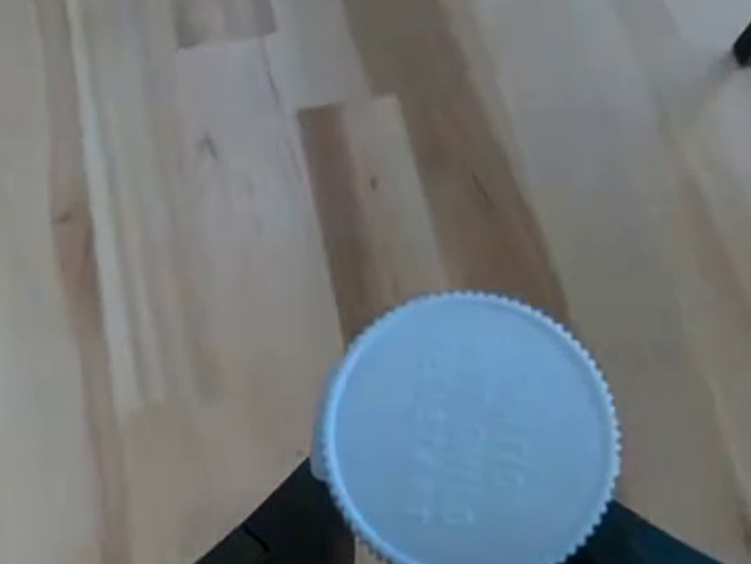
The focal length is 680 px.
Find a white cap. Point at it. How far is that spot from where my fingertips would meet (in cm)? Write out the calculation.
Where the fingertips would meet: pixel (424, 465), depth ≈ 10.9 cm
White cap: pixel (464, 439), depth ≈ 5.9 cm
Forward = object depth - fingertip depth = 5.9 - 10.9 = -5.0 cm
Right of the fingertips ≈ -0.1 cm
Down from the fingertips ≈ -1.1 cm
Distance = sqrt(forward^2 + right^2 + down^2) = sqrt((-5.0)^2 + (-0.1)^2 + (-1.1)^2) = 5.1 cm
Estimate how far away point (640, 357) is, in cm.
26.1
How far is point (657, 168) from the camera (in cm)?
28.3
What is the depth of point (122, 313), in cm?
25.8
